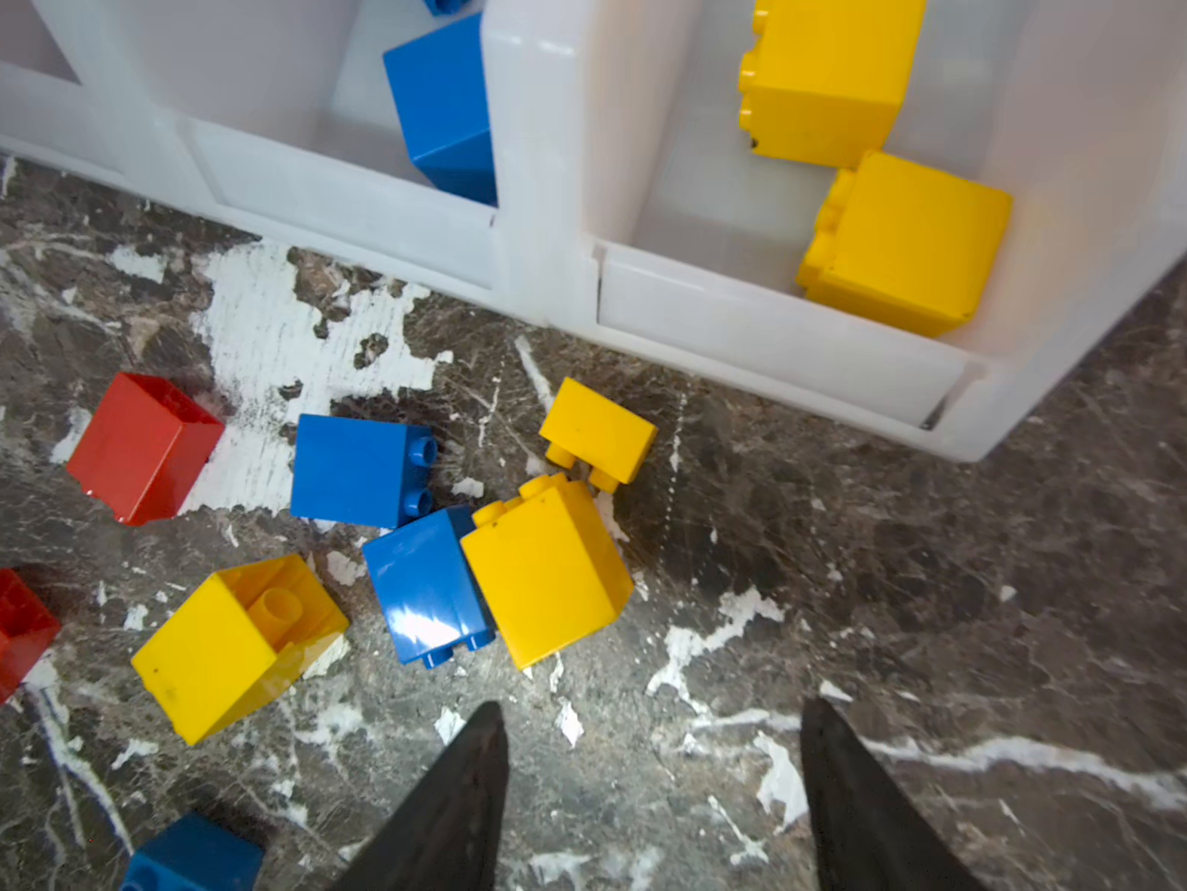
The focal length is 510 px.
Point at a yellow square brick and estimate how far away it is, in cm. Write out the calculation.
Pixel: (898, 264)
Edges: (818, 217), (989, 273)
Size in pixels = sqrt((989 - 818)^2 + (273 - 217)^2) = 180 px
Real size: about 4.5 cm
Depth = focal length * real size / size in pixels = 510 * 4.5 / 180 = 12.8 cm
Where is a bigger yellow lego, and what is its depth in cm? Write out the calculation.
Pixel: (828, 64)
Edges: (744, 56), (908, 81)
Size in pixels = sqrt((908 - 744)^2 + (81 - 56)^2) = 166 px
Real size: about 4.2 cm
Depth = focal length * real size / size in pixels = 510 * 4.2 / 166 = 12.9 cm
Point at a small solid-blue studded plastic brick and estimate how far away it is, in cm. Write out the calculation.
Pixel: (361, 462)
Edges: (294, 466), (426, 479)
Size in pixels = sqrt((426 - 294)^2 + (479 - 466)^2) = 133 px
Real size: about 4.2 cm
Depth = focal length * real size / size in pixels = 510 * 4.2 / 133 = 16.1 cm
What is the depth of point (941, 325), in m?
0.133
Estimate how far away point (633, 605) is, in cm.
17.0
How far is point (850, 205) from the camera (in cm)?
13.1
